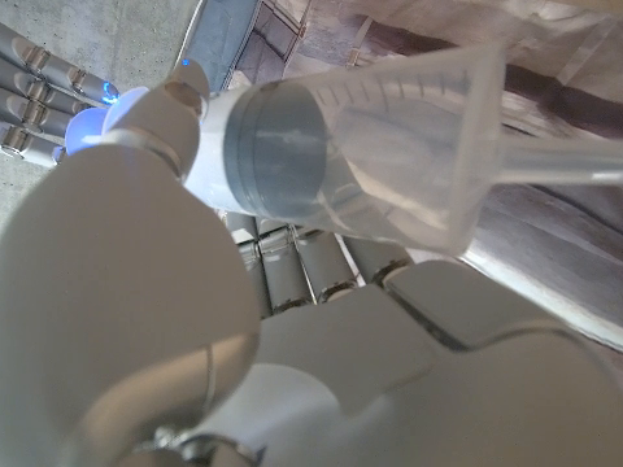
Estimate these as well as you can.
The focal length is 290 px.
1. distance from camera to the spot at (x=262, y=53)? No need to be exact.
27 inches
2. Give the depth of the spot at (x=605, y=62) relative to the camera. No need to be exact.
16 inches
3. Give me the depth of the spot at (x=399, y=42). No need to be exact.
20 inches
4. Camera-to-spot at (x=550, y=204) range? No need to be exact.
17 inches
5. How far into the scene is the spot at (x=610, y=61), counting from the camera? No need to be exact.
16 inches
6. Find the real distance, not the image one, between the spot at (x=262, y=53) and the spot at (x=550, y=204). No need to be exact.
24 inches
